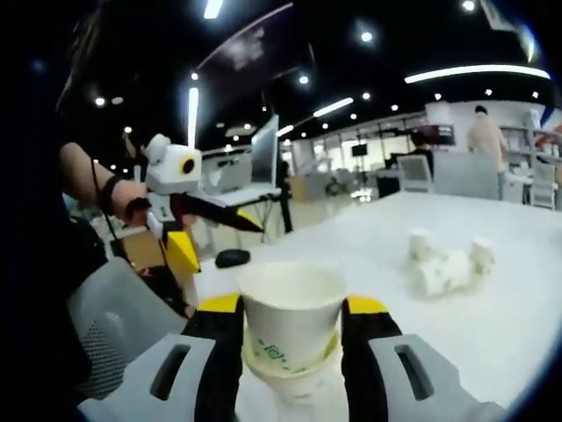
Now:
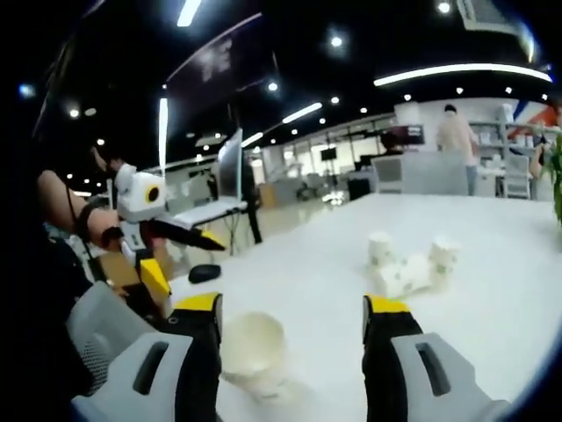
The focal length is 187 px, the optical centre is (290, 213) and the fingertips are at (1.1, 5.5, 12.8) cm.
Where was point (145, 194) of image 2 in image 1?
[179, 166]
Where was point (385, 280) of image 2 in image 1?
[425, 275]
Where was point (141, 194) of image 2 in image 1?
[175, 166]
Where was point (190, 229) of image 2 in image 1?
[224, 206]
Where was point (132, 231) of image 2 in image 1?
[161, 203]
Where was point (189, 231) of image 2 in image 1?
[223, 209]
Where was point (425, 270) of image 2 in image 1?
[465, 268]
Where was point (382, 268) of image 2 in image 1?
[423, 264]
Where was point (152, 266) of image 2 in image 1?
[181, 239]
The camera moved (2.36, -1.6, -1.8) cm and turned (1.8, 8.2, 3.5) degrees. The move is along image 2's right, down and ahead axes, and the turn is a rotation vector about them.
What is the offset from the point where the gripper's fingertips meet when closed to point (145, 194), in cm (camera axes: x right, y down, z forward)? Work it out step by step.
Same point in image 1: (179, 166)
Lens distortion: too large to triangulate
Depth by eye: about 19.8 cm
Right of the camera: about -20.0 cm
Down from the camera: about -2.6 cm
From the fingertips = (right, down, depth) - fingertips = (-20.0, -2.6, 19.8) - (1.1, 5.5, 12.8) = (-21.1, -8.1, 7.0) cm
Between the fingers? no
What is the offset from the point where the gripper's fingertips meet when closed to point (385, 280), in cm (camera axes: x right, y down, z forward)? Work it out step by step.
Same point in image 1: (425, 275)
Lens distortion: too large to triangulate
Depth by eye: about 24.1 cm
Right of the camera: about 14.1 cm
Down from the camera: about 9.9 cm
From the fingertips = (right, down, depth) - fingertips = (14.1, 9.9, 24.1) - (1.1, 5.5, 12.8) = (13.0, 4.4, 11.3) cm
Between the fingers? no
